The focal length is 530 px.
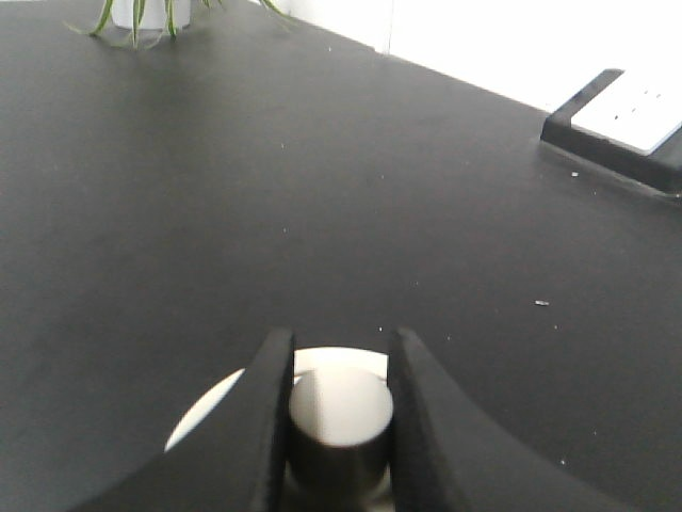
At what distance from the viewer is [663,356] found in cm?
29.2

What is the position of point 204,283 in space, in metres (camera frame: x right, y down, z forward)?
(-0.086, 0.028, 0.329)

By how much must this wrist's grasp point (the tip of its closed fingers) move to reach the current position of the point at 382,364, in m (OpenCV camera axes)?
(0.011, 0.006, 0.031)

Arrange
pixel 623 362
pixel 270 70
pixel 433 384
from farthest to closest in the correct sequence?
1. pixel 270 70
2. pixel 623 362
3. pixel 433 384

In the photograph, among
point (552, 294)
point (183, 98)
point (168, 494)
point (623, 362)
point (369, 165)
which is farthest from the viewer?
point (183, 98)

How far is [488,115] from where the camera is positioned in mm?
641

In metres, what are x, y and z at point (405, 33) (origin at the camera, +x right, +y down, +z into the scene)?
(0.103, -0.334, 0.866)

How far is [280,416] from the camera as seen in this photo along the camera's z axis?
0.304 ft

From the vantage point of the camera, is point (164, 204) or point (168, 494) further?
point (164, 204)

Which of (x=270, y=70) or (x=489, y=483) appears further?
(x=270, y=70)

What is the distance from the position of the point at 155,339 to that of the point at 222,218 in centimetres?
13.4

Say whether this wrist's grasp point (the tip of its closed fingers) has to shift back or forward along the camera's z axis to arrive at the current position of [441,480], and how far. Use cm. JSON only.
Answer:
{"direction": "back", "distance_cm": 4.6}

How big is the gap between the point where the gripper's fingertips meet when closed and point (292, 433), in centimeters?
2.1

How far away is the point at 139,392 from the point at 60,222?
0.187 meters

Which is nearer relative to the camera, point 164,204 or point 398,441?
point 398,441

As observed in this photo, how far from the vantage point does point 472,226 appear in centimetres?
40.7

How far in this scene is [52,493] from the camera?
0.685 feet

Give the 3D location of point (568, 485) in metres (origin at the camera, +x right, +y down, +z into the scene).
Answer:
(0.028, 0.031, 0.067)

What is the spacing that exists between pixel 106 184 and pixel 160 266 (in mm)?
135

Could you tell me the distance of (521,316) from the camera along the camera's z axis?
1.037 feet

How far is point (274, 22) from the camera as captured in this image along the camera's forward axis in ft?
3.616

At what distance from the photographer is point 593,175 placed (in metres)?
0.503

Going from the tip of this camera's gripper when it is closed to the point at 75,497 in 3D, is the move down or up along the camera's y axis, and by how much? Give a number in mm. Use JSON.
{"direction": "down", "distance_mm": 72}

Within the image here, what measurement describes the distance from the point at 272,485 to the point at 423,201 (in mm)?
372

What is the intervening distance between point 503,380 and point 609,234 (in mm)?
197

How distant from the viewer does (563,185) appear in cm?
48.0

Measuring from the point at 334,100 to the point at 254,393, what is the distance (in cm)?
60.6
